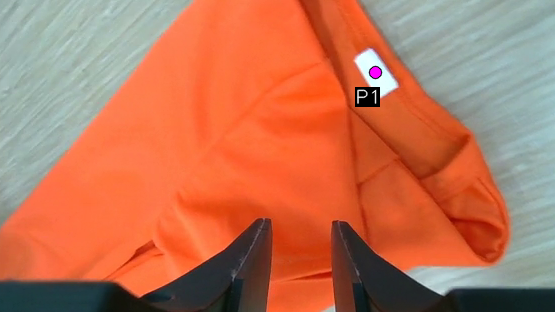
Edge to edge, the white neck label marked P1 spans 1.3 cm.
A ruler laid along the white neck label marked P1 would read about 2.7 cm.
